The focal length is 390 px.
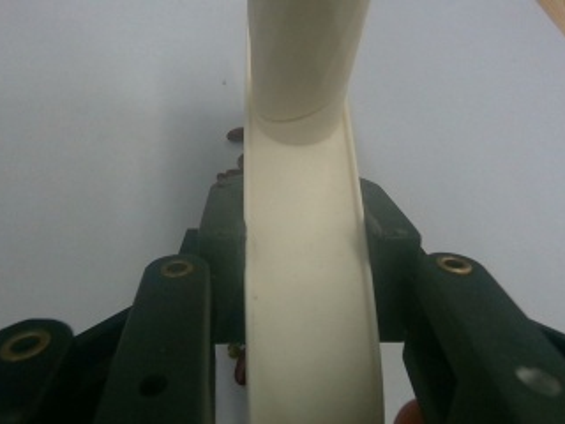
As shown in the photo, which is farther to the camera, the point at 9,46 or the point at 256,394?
the point at 9,46

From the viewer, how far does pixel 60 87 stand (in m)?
0.174

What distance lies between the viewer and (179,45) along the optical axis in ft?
0.673

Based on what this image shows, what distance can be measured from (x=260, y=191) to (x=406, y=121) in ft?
0.529

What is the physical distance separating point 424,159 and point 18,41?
21.5cm

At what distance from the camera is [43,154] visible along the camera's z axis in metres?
0.157

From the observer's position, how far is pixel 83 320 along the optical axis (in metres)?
0.133

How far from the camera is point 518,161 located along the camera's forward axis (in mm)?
232

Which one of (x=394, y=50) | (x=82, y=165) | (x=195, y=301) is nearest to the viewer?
(x=195, y=301)

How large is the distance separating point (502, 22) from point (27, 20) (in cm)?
32.1

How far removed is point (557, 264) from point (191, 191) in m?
0.189

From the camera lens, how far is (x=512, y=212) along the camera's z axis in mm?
212

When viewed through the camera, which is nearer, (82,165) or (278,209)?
(278,209)

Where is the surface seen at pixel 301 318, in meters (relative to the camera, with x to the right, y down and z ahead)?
(0.004, 0.021, 0.076)

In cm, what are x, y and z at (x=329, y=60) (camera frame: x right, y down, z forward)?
(1.0, -3.1, 7.9)

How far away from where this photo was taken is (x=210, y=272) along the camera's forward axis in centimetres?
8.0

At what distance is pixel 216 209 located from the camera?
0.295 feet

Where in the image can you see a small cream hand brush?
(306, 265)
